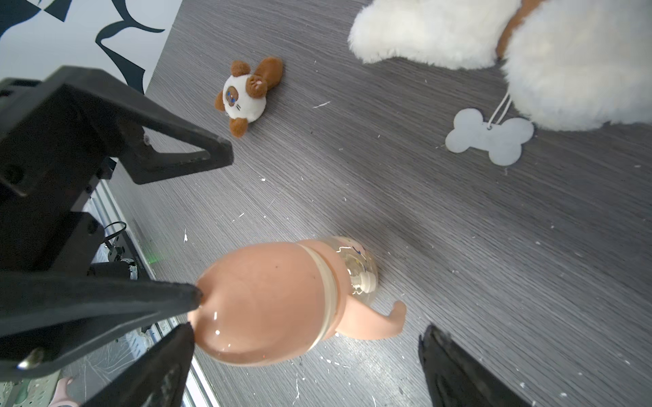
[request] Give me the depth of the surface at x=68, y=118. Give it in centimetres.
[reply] It's about 11.6 cm away.
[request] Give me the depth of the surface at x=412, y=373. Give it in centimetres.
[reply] It's about 20.0 cm away.
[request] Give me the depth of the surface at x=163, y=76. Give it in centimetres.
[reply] It's about 47.9 cm away.
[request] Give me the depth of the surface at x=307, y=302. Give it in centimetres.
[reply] It's about 11.6 cm away.
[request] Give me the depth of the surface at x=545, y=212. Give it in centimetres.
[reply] It's about 17.0 cm away.
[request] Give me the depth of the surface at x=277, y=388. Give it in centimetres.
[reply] It's about 26.3 cm away.
